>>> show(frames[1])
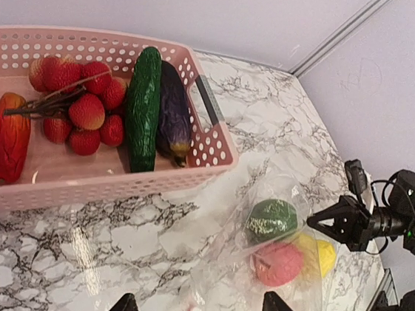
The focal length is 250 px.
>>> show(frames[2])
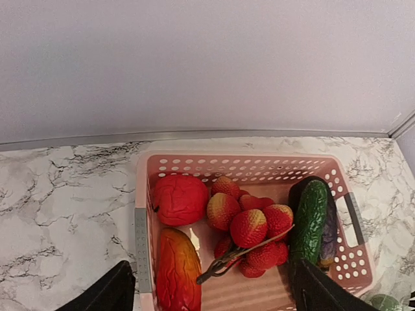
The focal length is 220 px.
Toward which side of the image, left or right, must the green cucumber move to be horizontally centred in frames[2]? Left.
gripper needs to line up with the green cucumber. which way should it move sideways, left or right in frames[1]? Left.
